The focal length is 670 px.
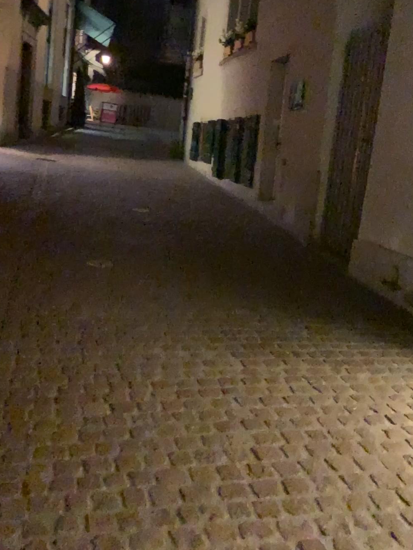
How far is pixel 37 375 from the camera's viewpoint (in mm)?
3117

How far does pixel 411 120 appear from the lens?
473 cm

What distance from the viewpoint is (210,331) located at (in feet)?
12.6

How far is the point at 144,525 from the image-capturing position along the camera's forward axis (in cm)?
211

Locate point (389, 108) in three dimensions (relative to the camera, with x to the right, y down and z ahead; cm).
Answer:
(137, -125, 491)

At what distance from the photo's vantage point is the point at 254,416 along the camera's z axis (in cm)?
286

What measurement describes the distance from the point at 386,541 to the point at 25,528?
1095mm

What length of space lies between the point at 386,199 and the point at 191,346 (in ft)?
6.97

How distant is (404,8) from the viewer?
4.79m

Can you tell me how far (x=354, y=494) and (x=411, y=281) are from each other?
2587 mm

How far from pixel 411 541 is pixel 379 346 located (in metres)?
1.78

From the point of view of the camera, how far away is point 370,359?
3603 mm

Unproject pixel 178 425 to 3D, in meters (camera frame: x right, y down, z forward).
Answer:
(-0.11, 0.60, 2.74)

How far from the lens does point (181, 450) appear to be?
2549 millimetres

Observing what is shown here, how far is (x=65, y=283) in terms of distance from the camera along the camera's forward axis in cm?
454

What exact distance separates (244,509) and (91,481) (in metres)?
0.53

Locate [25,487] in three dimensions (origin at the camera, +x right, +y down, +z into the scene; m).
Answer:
(-0.60, 0.70, 2.25)
